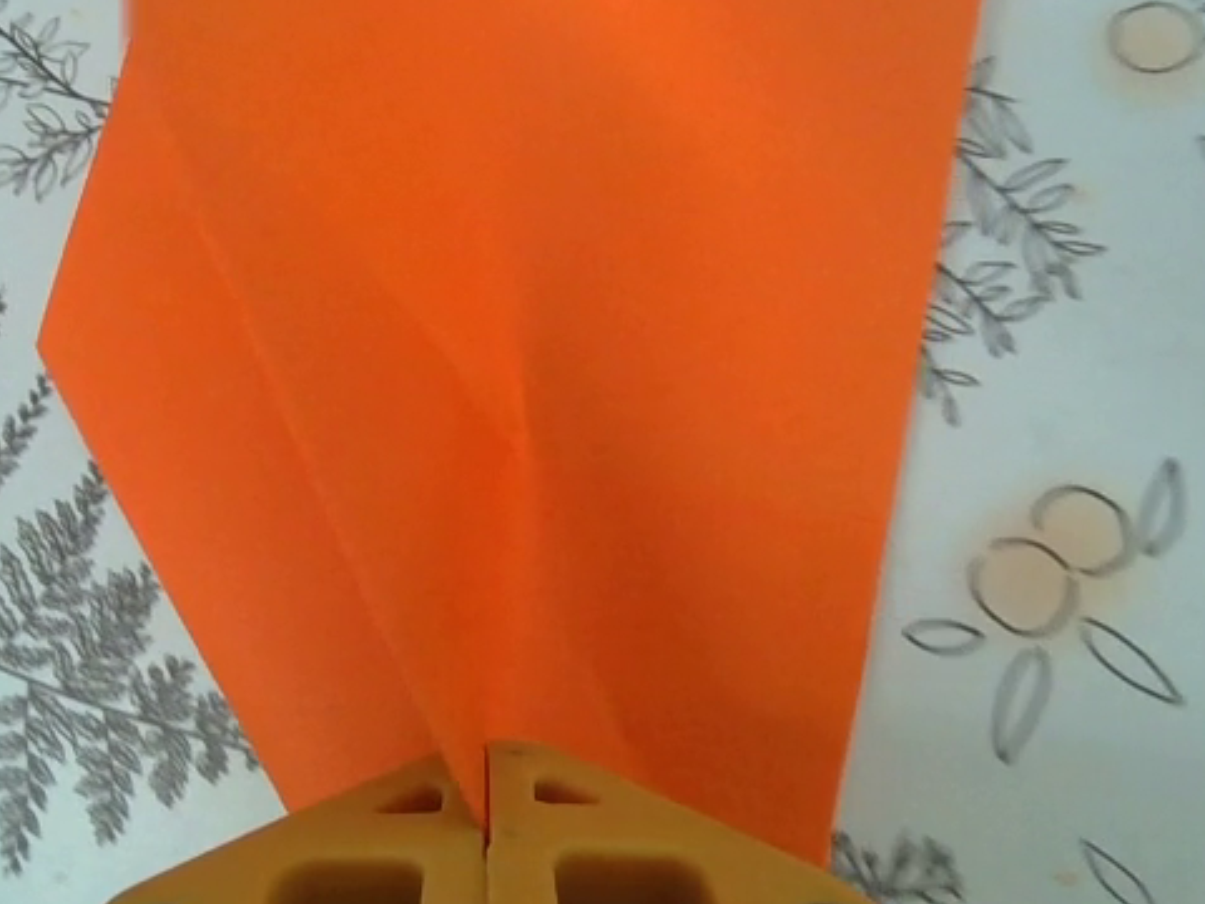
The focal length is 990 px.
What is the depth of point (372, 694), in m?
0.104
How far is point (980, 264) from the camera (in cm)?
10.2
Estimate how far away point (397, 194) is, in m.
0.111
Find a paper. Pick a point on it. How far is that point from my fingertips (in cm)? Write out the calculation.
Where the fingertips would meet: pixel (488, 798), depth ~ 9.4 cm
Paper: pixel (483, 327), depth ~ 10.7 cm
Ahead = object depth - fingertip depth = 10.7 - 9.4 = 1.3 cm
Right of the fingertips ~ 0.0 cm
Down from the fingertips ~ -4.6 cm
Straight-line distance = sqrt(ahead**2 + right**2 + down**2) = sqrt(1.3**2 + 0.0**2 + (-4.6)**2) = 4.8 cm
